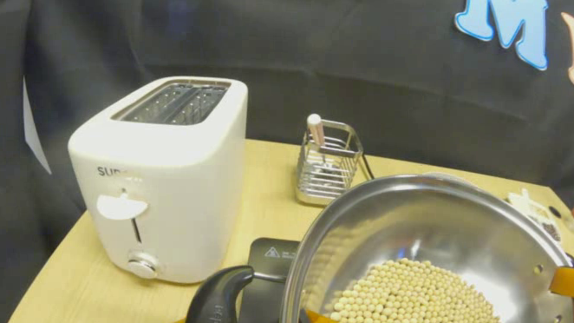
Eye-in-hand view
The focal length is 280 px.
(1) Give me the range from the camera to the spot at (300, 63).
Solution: about 0.519 m
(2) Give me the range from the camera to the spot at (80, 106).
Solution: about 0.493 m
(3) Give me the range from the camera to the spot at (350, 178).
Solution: about 0.412 m
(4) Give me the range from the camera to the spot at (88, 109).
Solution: about 0.504 m
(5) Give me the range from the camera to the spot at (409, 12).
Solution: about 0.453 m
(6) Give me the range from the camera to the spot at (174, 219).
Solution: about 0.194 m
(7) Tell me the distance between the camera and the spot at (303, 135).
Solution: about 0.611 m
